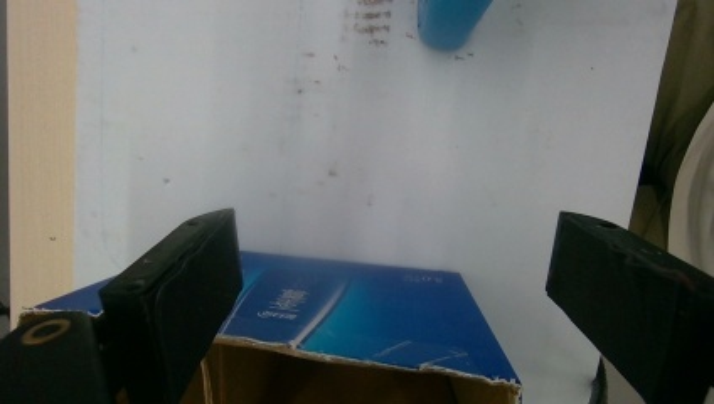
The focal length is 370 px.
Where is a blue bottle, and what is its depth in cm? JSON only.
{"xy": [440, 26], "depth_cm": 26.8}
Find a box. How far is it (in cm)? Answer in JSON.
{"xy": [346, 332], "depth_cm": 19.3}
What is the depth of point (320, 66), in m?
0.312
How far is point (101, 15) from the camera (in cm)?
32.3
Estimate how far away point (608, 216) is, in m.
0.309
